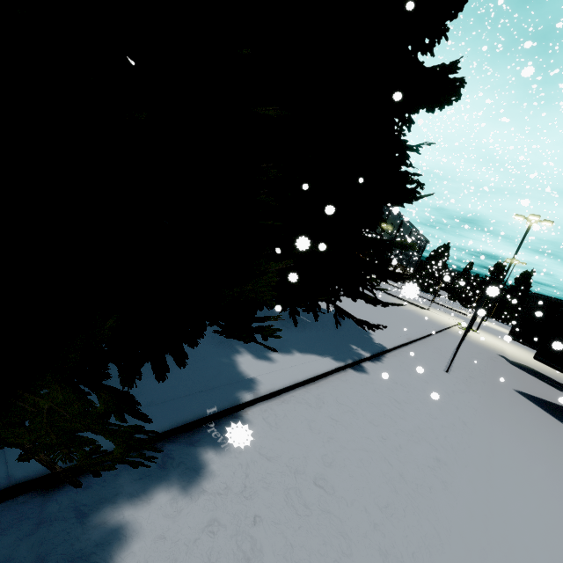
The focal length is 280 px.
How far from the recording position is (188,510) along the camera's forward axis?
7.62 ft

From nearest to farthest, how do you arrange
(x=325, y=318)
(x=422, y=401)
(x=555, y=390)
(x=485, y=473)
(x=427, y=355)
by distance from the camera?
(x=485, y=473) < (x=422, y=401) < (x=325, y=318) < (x=427, y=355) < (x=555, y=390)

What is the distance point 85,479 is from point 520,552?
4.73m

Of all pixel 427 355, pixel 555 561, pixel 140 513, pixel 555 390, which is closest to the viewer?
pixel 140 513

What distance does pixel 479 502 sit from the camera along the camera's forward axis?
3.83 m

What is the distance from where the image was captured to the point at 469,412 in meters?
6.67

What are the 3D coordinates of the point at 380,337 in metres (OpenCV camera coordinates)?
(3.42, 1.93, 9.74)

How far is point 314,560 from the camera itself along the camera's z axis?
2.29 metres

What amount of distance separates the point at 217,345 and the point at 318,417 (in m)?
2.05

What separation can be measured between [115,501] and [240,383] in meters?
1.95

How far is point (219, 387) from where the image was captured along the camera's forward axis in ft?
12.3

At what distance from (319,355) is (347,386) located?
894 millimetres

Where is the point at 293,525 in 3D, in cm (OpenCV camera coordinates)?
(11, 218, 251)

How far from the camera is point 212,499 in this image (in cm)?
247

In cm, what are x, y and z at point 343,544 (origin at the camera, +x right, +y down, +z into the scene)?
(55, 234, 251)

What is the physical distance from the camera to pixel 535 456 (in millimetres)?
5758

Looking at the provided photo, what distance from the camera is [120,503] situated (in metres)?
2.19

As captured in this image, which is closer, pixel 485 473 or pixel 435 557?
pixel 435 557

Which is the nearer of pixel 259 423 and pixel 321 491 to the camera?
pixel 321 491

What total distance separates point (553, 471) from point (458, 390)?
2469mm

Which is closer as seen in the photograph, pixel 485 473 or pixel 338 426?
pixel 338 426

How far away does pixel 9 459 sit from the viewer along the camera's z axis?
6.76 feet

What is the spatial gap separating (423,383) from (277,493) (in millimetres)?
5824
